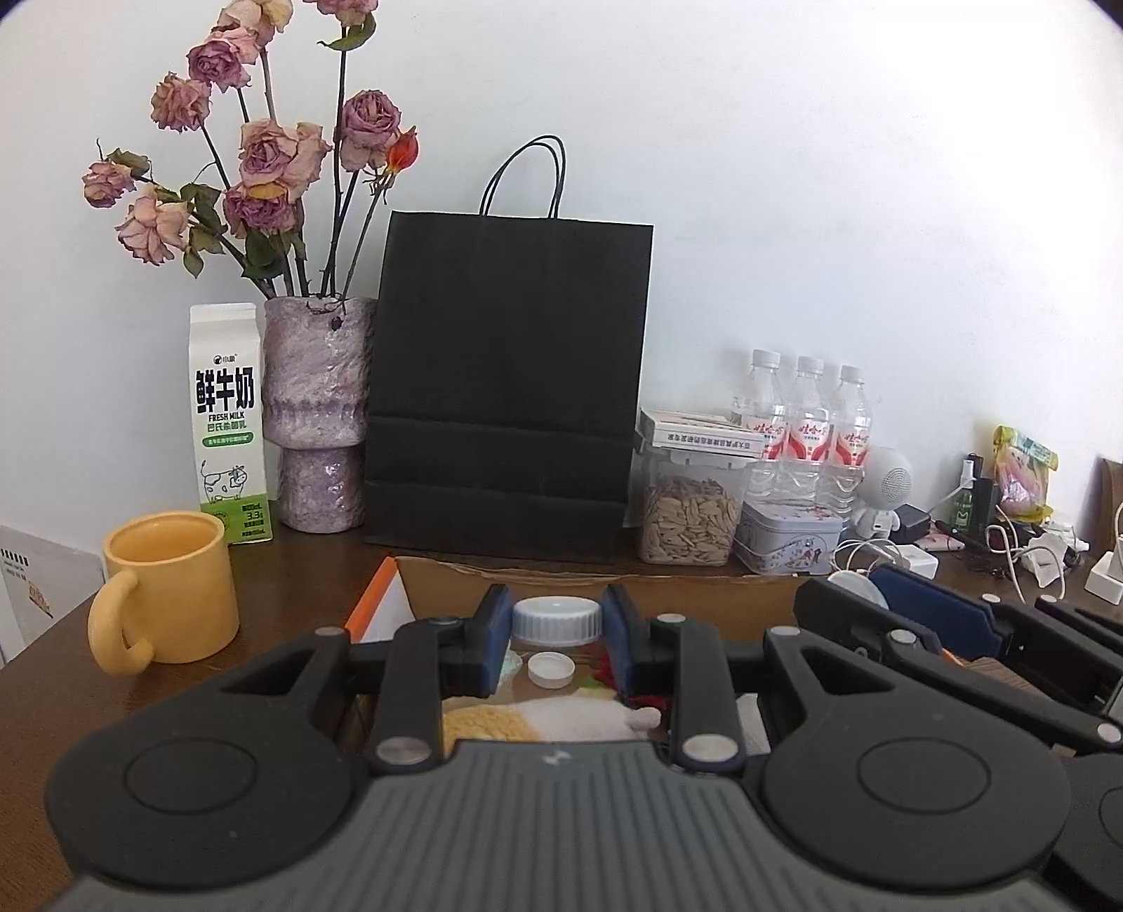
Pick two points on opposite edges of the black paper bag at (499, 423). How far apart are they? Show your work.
Real span ≈ 32.4 cm
Opposite edges: (488, 553), (518, 218)
Span in the image = √((518 - 488)² + (553 - 218)²) = 336 px
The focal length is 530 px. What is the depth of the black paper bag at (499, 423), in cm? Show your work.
Depth = focal length × real span / span in the image = 530 × 32.4 / 336 = 51.1 cm
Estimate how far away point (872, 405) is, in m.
0.611
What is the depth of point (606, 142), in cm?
52.1
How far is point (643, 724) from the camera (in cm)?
22.4
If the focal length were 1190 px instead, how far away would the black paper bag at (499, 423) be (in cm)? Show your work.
Depth = focal length × real span / span in the image = 1190 × 32.4 / 336 = 114.8 cm
